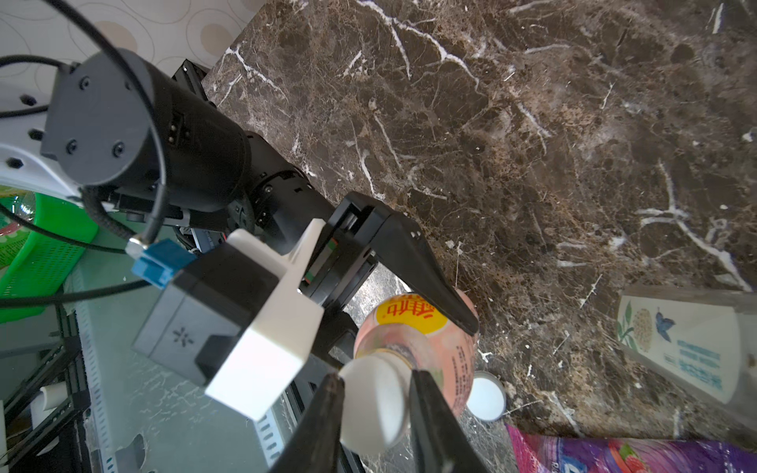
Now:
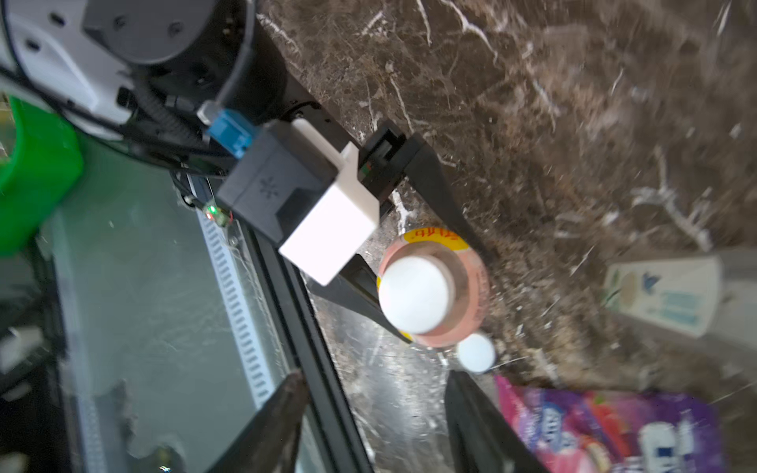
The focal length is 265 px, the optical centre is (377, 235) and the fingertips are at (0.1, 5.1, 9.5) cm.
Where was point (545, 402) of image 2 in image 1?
[563, 456]
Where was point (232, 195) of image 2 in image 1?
[148, 347]
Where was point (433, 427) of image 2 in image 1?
out of view
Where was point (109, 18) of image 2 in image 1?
[62, 144]
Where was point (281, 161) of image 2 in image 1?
[191, 311]
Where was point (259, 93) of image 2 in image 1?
[224, 178]
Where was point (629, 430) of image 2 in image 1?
out of view
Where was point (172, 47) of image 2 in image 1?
[116, 166]
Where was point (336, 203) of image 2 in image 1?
[254, 345]
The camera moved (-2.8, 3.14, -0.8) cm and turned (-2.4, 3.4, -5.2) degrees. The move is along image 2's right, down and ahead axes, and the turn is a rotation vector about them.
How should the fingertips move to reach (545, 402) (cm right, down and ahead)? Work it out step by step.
In image 1: (563, 456)
Lens distortion: small
With the camera's turn undone = (563, 456) rotated by (2.4, -3.4, 5.2) degrees = (516, 444)
Disparity in y = 444 - 402 = 42 px
Pixels from centre = 444 - 235 = 209 px
Depth = (focal length · move down - pixels from centre · move ahead) / disparity = (265 · 3.14 - 209 · (-0.8)) / 42 = (832.1 - (-167.2)) / 42 = 999.3 / 42 = 23.8 cm
Right of the camera ≈ 15.1 cm
Down from the camera ≈ 14.0 cm
From the fingertips = (right, down, depth) - fingertips = (15.1, 14.0, 23.8) - (0.1, 5.1, 9.5) = (15.0, 8.9, 14.3) cm
Between the fingers? no
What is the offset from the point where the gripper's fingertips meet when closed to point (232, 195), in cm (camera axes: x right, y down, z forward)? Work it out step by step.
In image 1: (148, 347)
Lens distortion: small
With the camera's turn undone = (148, 347) rotated by (2.4, -3.4, 5.2) degrees = (114, 317)
Disparity in y = 317 - 195 = 122 px
Pixels from centre = 317 - 235 = 82 px
Depth = (focal length · move down - pixels from centre · move ahead) / disparity = (265 · 3.14 - 82 · (-0.8)) / 122 = (832.1 - (-65.6)) / 122 = 897.7 / 122 = 7.4 cm
Right of the camera = (x - centre x) · depth / focal length = (232 - 377) · 7.4 / 265 = -4.0 cm
Down from the camera = (y - centre y) · depth / focal length = (195 - 235) · 7.4 / 265 = -1.1 cm
From the fingertips = (right, down, depth) - fingertips = (-4.0, -1.1, 7.4) - (0.1, 5.1, 9.5) = (-4.1, -6.2, -2.1) cm
Between the fingers? no
